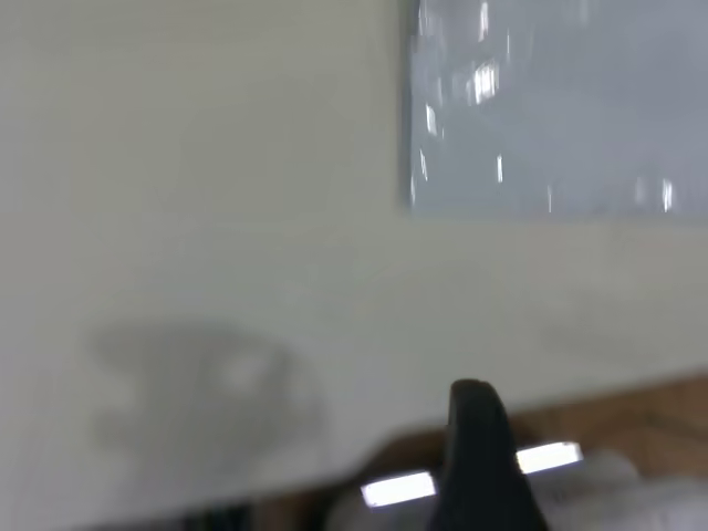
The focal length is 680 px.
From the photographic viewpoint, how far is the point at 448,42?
578mm

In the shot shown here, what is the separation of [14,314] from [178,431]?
0.144 m

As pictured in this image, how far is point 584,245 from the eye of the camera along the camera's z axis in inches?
23.18

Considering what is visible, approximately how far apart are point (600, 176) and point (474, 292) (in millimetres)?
156

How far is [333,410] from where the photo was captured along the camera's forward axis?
1.743 feet

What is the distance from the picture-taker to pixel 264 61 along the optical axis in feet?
1.796

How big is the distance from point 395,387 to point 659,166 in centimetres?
31.0

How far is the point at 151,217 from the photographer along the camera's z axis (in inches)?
20.34

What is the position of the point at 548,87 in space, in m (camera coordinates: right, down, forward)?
(0.162, -0.162, 0.594)

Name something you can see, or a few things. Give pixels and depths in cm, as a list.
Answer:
- bag [554,112]: 59.3 cm

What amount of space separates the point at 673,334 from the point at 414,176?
0.877ft

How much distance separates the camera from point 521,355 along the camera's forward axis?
22.37 inches

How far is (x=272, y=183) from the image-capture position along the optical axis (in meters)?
0.539

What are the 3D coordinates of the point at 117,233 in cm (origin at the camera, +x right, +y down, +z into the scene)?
(-18.2, -3.0, 51.1)

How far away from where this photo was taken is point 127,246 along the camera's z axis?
1.677 ft
